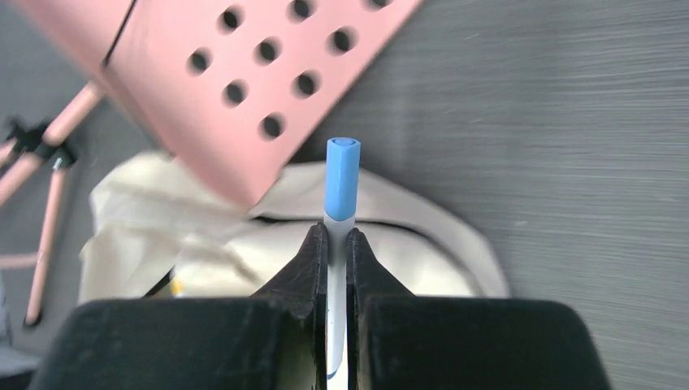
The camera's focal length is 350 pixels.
(1) How much distance separates the camera from the spot at x=255, y=133? Measure in millimeters. Answer in JSON.
Solution: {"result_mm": 286}
(2) Please tell me the depth of the spot at x=419, y=80 as seen from the camera. Measure in millimeters. Answer in JSON.
Solution: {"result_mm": 290}
(3) Of the spot at x=571, y=163 and the spot at x=455, y=279, which one is farther from the camera? Answer in JSON.
Solution: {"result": "spot at x=571, y=163"}
(4) Which is closer: the spot at x=540, y=131, the spot at x=58, y=285? Answer in JSON.
Solution: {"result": "spot at x=540, y=131"}
